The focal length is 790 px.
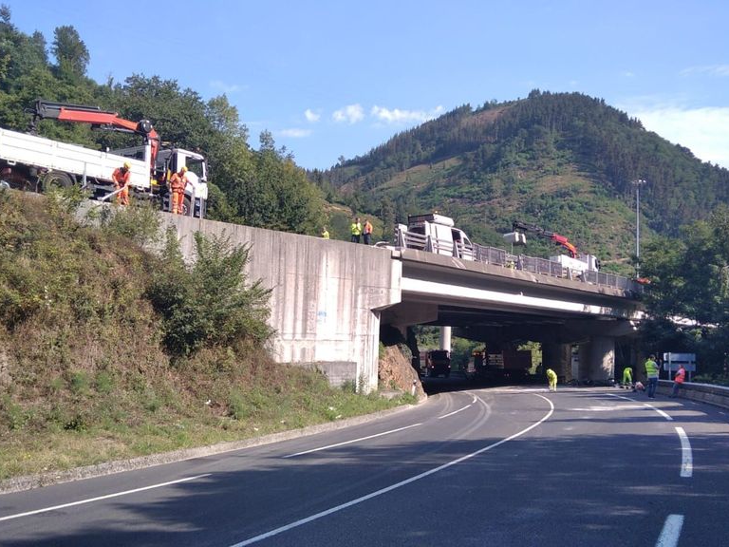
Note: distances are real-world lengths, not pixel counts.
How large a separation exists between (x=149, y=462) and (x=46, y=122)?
41868 millimetres

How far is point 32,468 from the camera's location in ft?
38.8

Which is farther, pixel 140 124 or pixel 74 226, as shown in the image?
pixel 140 124

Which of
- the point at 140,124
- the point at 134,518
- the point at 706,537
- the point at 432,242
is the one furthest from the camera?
the point at 432,242

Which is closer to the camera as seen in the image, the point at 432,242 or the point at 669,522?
the point at 669,522

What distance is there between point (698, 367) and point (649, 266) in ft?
26.1

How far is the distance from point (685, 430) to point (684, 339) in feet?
106

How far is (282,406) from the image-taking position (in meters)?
20.4

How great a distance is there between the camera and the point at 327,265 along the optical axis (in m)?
26.1

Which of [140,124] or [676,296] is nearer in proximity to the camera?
[140,124]

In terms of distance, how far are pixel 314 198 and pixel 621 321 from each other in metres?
21.3

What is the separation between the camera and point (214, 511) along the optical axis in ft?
29.9

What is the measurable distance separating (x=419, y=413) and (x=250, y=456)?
432 inches

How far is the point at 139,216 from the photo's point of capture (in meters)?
20.3

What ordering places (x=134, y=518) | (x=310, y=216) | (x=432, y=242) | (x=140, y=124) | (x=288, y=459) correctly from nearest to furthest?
(x=134, y=518), (x=288, y=459), (x=140, y=124), (x=432, y=242), (x=310, y=216)

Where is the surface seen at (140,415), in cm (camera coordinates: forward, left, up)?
(1622, 462, -292)

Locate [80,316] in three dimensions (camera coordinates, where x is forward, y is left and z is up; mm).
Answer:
(17225, 6203, -942)

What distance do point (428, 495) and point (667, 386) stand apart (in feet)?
92.2

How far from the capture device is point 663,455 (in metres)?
12.7

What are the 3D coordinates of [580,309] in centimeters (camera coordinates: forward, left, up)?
(4443, -1226, -202)

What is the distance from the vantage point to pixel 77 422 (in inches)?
575

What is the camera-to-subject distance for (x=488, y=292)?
36.0 meters

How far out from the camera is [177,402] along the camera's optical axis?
58.3ft
